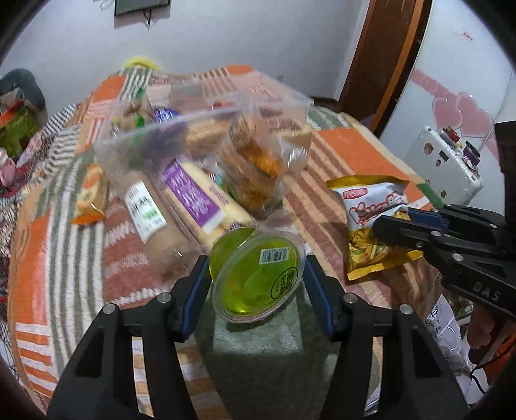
1. Toward the orange-trimmed rice cracker packet @ (x=368, y=197), how far does the purple label @ (x=201, y=207) need to go in each camera direction: left/right, up/down, forward/back?
A) left by 13.1 centimeters / up by 0.8 centimeters / back by 2.2 centimeters
B) right by 13.1 centimeters / up by 0.8 centimeters / back by 2.2 centimeters
B
2. Does the purple label have a width smaller than 0.87 centimeters?
A) No
B) Yes
A
